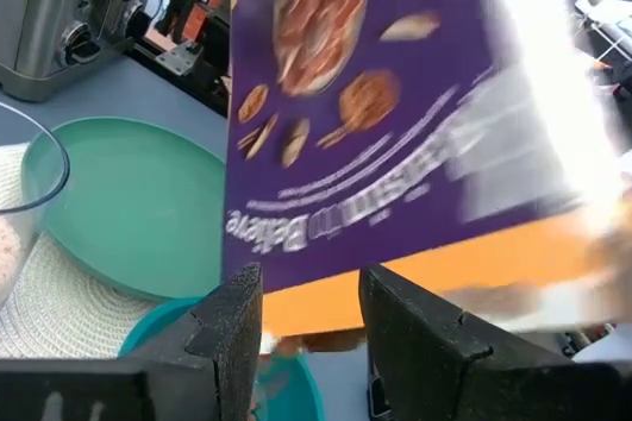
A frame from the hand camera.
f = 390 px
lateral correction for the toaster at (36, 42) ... left
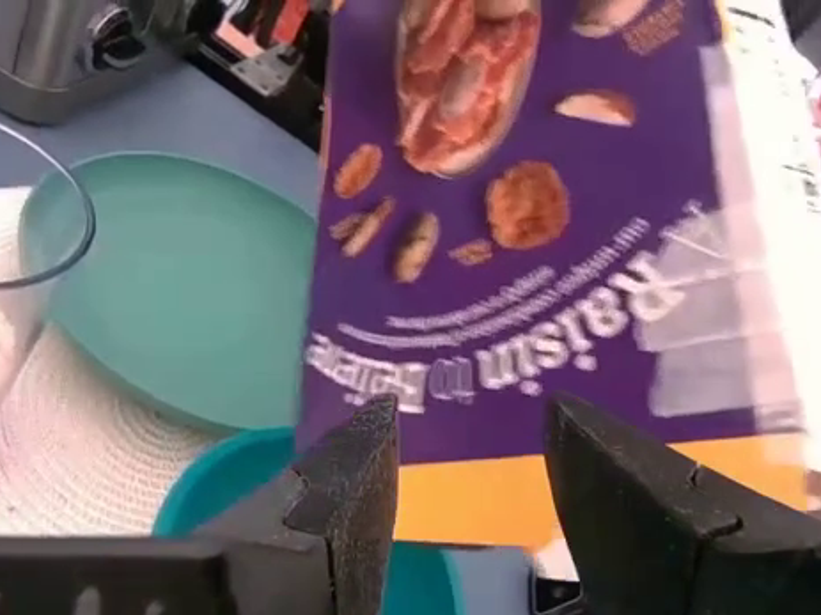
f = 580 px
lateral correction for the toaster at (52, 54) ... left
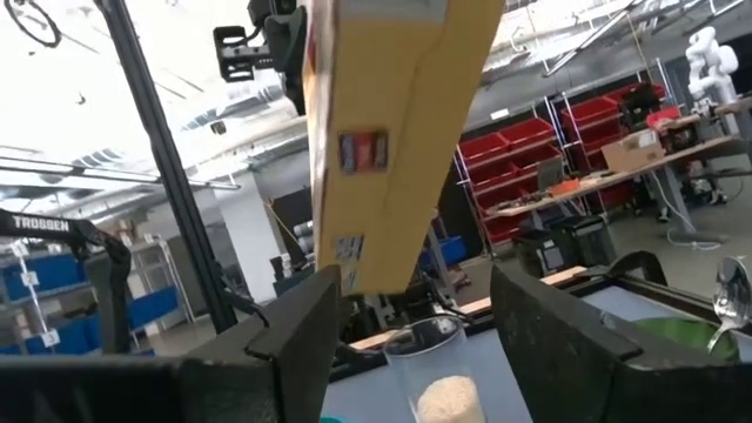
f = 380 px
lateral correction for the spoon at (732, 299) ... right
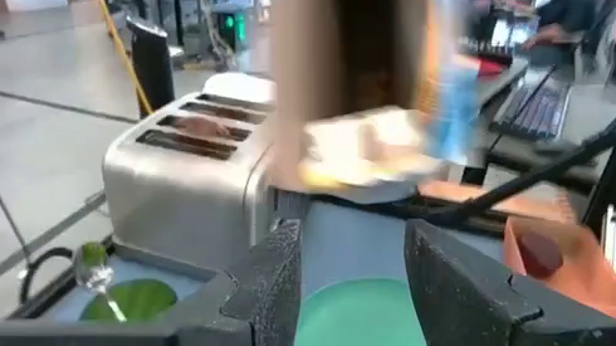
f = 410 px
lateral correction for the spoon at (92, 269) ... left
